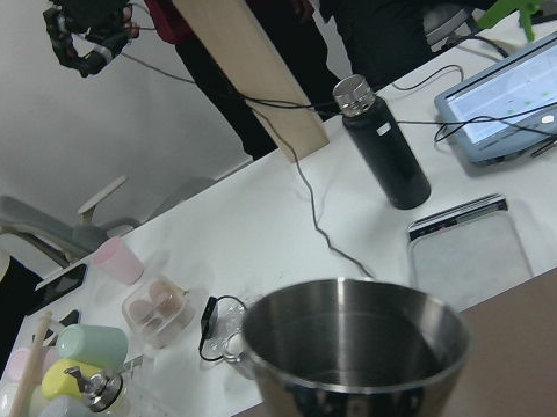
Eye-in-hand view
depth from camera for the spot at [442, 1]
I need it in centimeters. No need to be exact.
About 130 cm from the camera.
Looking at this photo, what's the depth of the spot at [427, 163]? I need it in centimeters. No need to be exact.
I'd estimate 89 cm.
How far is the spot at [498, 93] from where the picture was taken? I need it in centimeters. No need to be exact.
That's 87 cm.
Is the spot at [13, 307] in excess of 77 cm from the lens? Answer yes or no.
yes
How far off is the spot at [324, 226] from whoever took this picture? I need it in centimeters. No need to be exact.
Depth: 92 cm.
